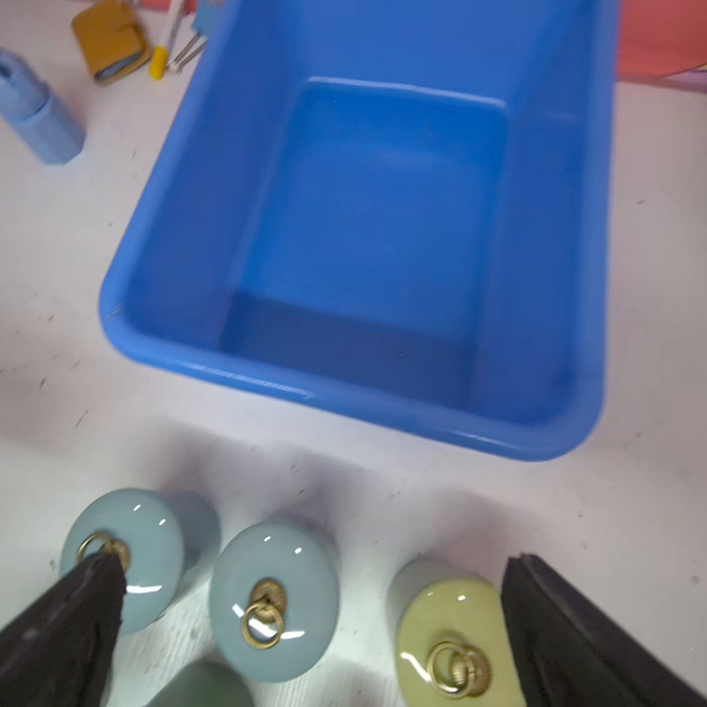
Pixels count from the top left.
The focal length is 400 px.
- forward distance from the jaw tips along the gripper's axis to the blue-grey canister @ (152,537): 110 millimetres
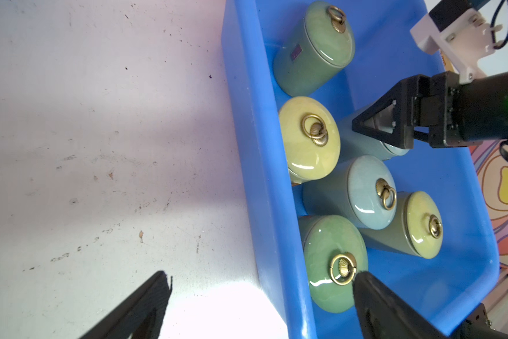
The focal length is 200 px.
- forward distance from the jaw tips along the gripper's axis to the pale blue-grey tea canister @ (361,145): 194 millimetres
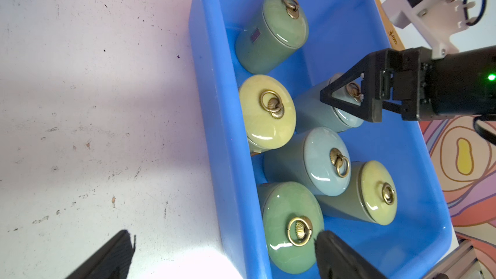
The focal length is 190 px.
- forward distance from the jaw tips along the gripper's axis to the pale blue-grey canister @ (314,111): 209 millimetres
